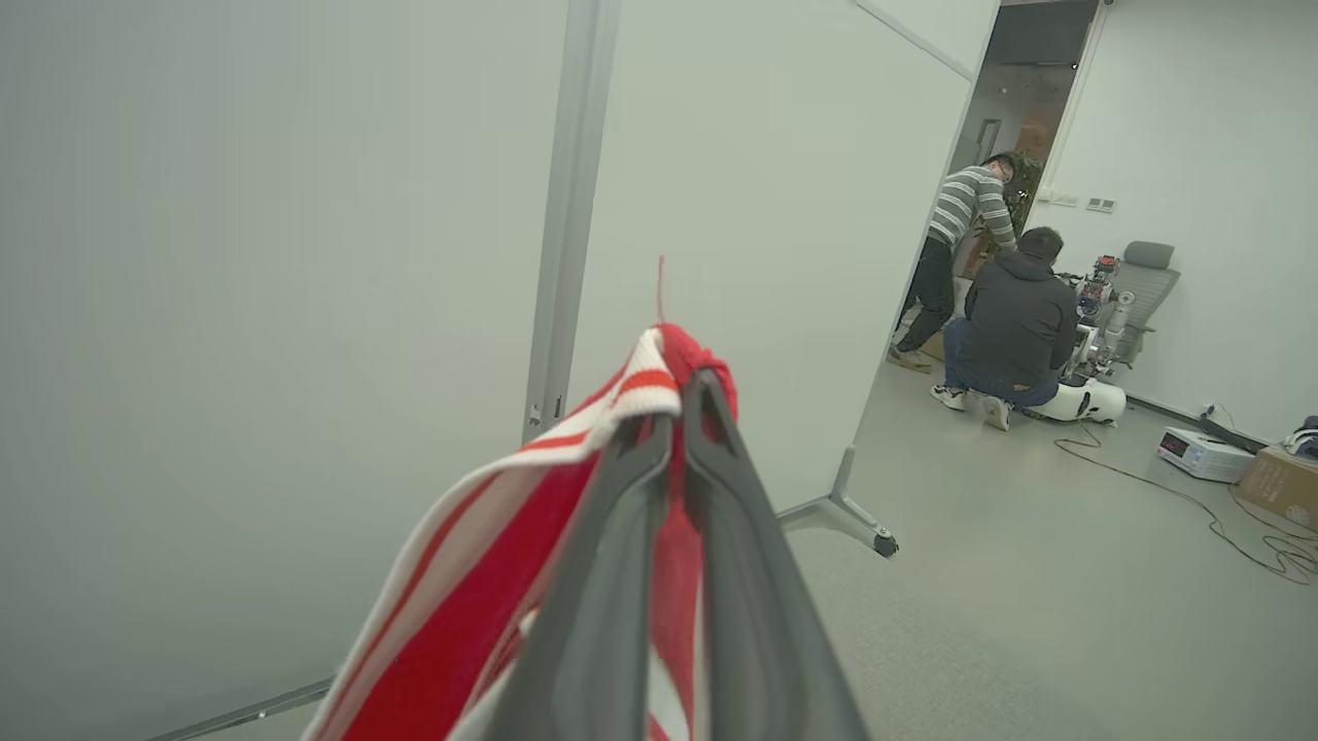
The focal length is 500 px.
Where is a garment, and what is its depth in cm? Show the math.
Pixel: (1022, 315)
Edge pixels: (1013, 383), (1028, 255)
Apparent span = √((1028 - 1013)² + (383 - 255)²) = 129 px
True span ≈ 63.1 cm
Distance = focal length × true span / apparent span = 500 × 63.1 / 129 = 244.6 cm
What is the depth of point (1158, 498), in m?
2.070
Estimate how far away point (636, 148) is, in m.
0.751
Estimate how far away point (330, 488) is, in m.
0.651
